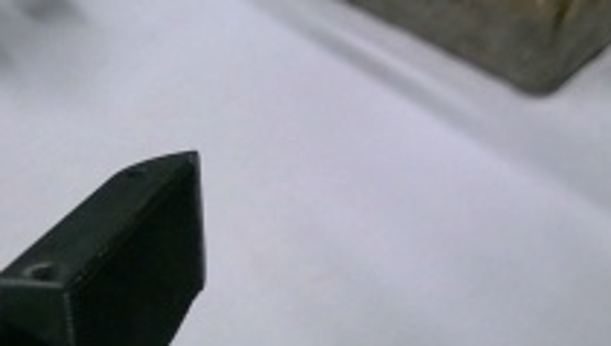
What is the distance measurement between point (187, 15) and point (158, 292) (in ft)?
0.861

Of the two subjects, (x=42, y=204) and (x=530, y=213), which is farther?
(x=42, y=204)

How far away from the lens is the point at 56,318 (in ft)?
0.222

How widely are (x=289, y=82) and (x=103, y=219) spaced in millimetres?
195

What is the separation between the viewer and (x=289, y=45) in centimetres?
28.7

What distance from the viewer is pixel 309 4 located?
30.8 cm

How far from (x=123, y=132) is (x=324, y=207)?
0.333 feet

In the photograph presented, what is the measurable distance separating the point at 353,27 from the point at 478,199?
0.385 feet

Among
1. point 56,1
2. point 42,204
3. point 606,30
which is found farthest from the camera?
point 56,1

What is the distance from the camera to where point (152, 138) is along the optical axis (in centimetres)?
26.3

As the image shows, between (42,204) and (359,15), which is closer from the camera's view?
(42,204)

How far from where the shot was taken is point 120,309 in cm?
7.7

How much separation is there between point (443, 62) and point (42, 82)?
188 mm

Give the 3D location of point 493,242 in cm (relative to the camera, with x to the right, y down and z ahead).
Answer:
(5.8, 2.1, 19.0)

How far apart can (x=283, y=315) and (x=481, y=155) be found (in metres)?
0.086

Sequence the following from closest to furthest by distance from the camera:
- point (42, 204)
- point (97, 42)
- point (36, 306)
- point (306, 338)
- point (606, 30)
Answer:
point (36, 306), point (306, 338), point (606, 30), point (42, 204), point (97, 42)

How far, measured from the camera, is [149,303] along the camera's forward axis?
83 millimetres

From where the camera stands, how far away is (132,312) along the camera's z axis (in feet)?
0.260

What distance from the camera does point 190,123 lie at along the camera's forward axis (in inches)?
10.40

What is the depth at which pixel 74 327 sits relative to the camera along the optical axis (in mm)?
68

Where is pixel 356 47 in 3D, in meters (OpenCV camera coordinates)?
(0.023, -0.055, 0.275)

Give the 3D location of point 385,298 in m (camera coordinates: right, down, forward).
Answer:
(0.024, 0.037, 0.186)

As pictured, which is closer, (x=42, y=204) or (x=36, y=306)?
(x=36, y=306)
